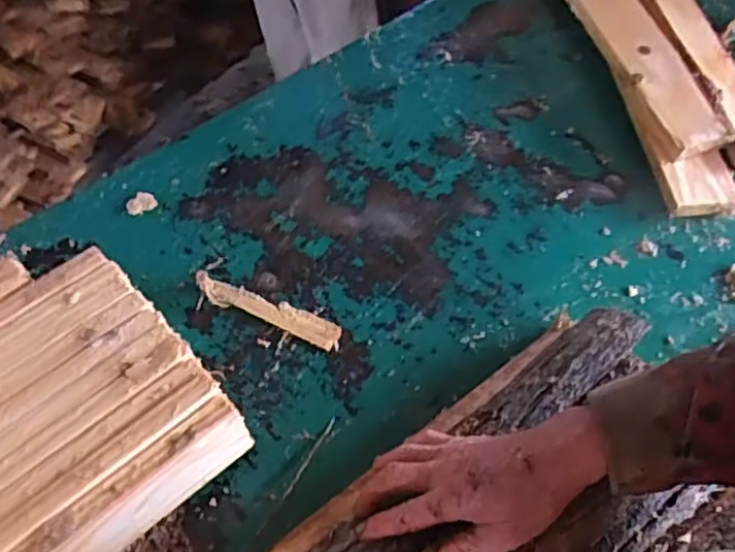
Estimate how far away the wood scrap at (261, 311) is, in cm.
65.6
